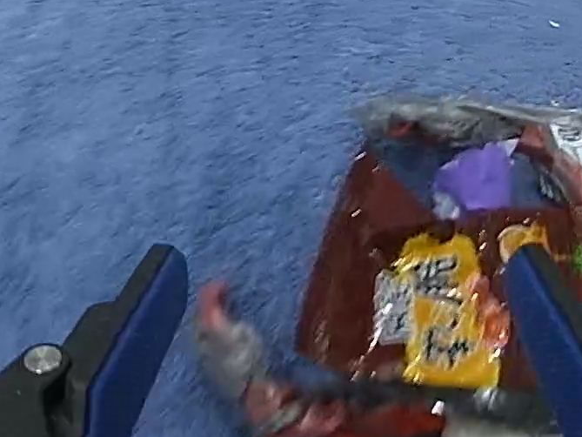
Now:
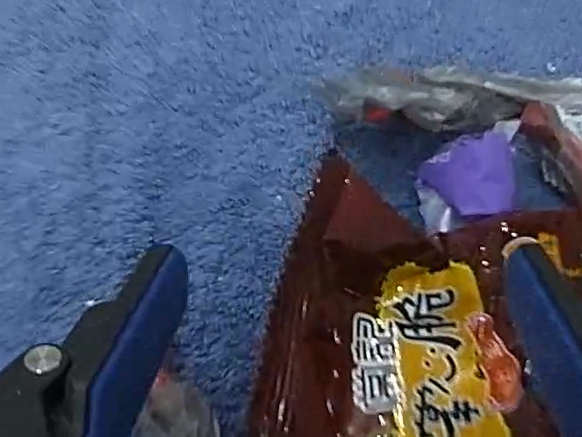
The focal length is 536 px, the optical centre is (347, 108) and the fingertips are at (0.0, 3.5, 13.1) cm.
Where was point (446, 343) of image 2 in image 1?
[451, 301]
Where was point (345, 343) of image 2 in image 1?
[369, 296]
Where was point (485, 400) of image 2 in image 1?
[479, 341]
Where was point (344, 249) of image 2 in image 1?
[371, 225]
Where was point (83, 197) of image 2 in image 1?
[161, 188]
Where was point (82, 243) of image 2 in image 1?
[159, 223]
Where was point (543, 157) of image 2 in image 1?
[541, 174]
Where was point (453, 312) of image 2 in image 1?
[457, 274]
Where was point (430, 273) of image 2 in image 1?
[439, 244]
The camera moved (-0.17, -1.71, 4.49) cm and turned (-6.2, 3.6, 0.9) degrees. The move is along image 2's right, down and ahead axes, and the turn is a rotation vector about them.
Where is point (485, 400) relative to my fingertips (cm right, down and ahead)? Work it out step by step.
Same point in image 1: (479, 341)
Lens distortion: too large to triangulate
Depth by eye: about 11.2 cm
Right of the camera: about 3.3 cm
Down from the camera: about 7.0 cm
From the fingertips = (right, down, depth) - fingertips = (3.3, 7.0, 11.2) - (0.0, 3.5, 13.1) = (3.3, 3.5, -1.9) cm
Between the fingers? no
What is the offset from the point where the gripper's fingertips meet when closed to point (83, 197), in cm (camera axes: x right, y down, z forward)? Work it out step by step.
Same point in image 1: (161, 188)
Lens distortion: too large to triangulate
Depth by eye: about 15.5 cm
Right of the camera: about -8.5 cm
Down from the camera: about 2.8 cm
From the fingertips = (right, down, depth) - fingertips = (-8.5, 2.8, 15.5) - (0.0, 3.5, 13.1) = (-8.5, -0.7, 2.4) cm
Between the fingers? no
